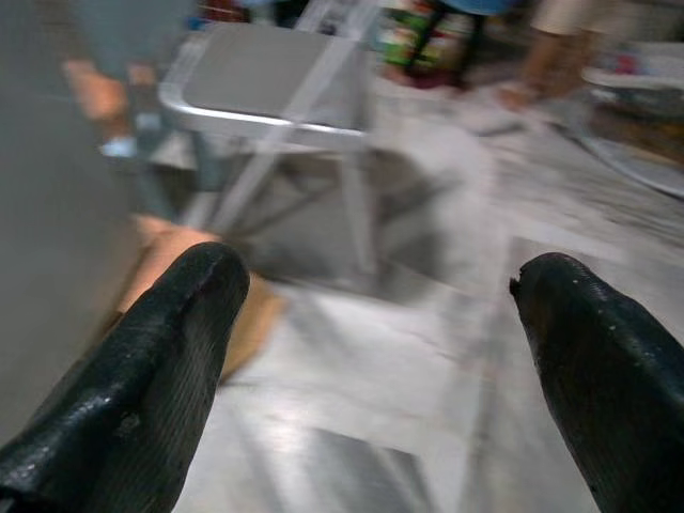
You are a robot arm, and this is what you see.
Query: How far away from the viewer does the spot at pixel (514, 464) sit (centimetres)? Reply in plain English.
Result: Looks like 80.5 cm.
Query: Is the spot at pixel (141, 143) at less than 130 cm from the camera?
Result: Yes.
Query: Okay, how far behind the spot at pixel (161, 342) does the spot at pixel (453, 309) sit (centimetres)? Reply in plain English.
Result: 92.7 cm more distance.
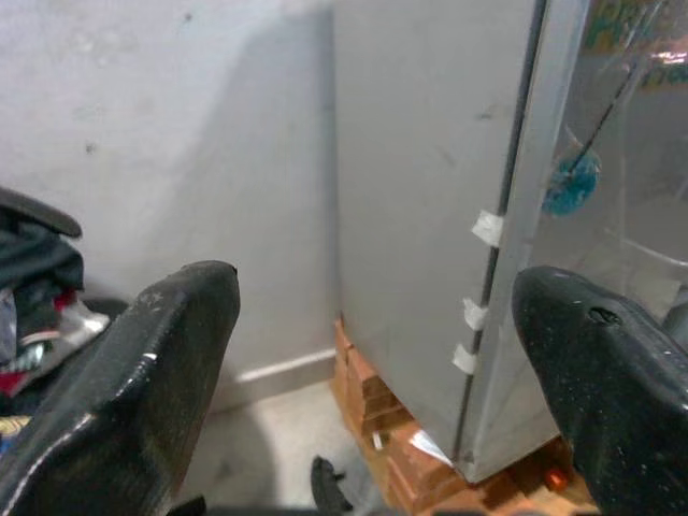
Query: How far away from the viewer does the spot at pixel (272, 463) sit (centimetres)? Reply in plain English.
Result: Looks like 92.4 cm.
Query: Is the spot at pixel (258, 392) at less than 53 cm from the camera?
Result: No.
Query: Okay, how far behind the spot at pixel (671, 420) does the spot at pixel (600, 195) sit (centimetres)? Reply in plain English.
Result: 41.7 cm more distance.
